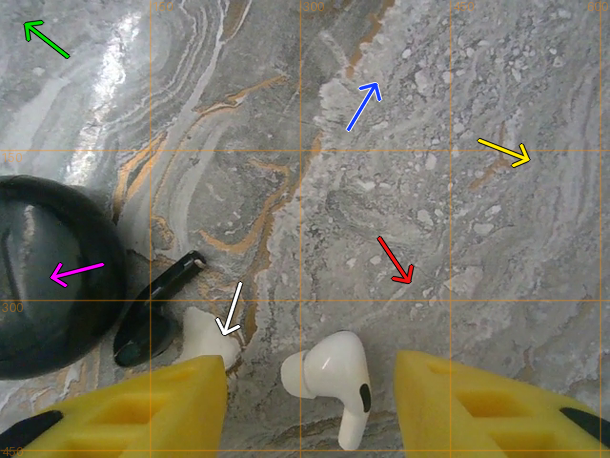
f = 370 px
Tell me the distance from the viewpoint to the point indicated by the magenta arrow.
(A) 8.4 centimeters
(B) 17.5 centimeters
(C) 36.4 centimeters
A
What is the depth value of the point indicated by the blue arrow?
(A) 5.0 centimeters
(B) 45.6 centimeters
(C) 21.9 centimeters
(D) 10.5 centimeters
D
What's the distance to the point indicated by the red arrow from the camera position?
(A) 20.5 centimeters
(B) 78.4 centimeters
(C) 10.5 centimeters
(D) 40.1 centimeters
C
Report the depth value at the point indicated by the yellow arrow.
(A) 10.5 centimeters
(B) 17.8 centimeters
A
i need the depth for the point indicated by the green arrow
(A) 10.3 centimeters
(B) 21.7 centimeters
A
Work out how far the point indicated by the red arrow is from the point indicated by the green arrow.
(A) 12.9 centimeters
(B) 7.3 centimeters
A
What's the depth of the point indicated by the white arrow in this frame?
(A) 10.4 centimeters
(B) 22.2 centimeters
A
